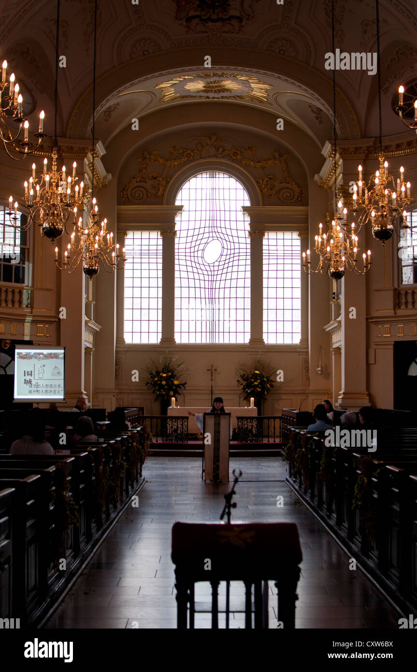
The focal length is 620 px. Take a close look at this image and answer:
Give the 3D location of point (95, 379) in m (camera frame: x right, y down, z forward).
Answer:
(-3.27, 1.27, 17.92)

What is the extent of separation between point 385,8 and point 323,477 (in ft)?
37.6

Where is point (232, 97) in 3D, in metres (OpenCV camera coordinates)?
(0.70, -7.06, 18.33)

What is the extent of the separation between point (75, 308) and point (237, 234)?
6342mm

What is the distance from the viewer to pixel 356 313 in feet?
50.2

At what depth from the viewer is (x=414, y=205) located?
15055 mm

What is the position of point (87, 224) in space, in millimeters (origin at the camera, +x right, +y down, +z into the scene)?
(-3287, -3044, 16812)

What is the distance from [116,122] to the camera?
1788 centimetres

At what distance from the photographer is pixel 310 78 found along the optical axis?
15.8m

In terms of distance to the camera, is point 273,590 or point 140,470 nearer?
point 273,590

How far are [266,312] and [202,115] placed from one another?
248 inches

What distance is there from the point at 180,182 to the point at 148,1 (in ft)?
18.1

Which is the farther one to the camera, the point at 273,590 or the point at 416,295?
the point at 416,295

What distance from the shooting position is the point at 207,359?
18.6 meters

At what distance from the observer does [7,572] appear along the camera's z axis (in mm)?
3789

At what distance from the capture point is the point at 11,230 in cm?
1494

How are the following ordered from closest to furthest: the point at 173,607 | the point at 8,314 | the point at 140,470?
the point at 173,607, the point at 140,470, the point at 8,314

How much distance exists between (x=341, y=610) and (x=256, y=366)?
45.5ft

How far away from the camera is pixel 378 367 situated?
15.2m

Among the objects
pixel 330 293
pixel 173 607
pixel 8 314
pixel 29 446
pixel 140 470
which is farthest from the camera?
pixel 330 293

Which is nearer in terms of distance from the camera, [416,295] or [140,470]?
[140,470]

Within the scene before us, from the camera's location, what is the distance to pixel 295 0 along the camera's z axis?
1449 cm

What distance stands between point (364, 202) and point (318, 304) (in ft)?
25.3
